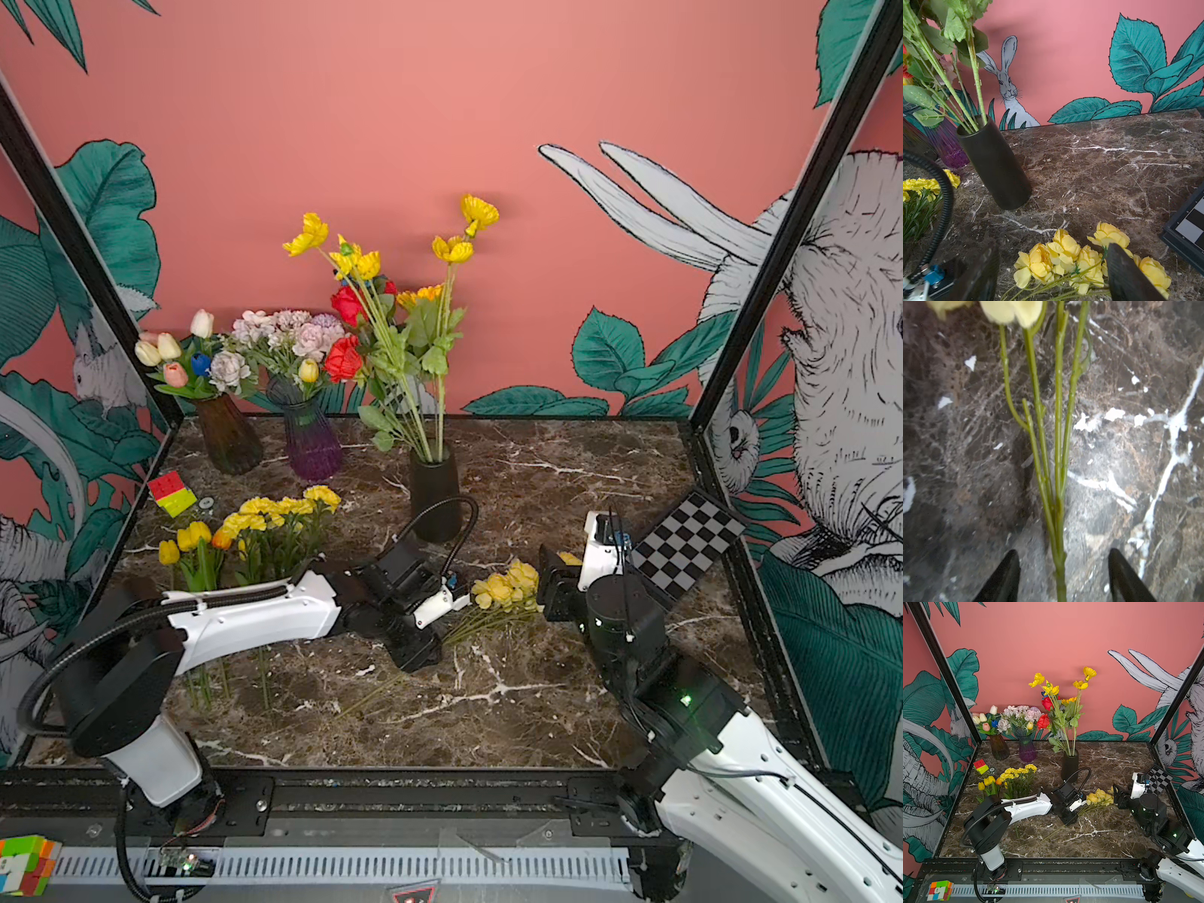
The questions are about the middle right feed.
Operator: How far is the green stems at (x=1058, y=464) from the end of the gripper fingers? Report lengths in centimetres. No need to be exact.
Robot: roughly 5 centimetres
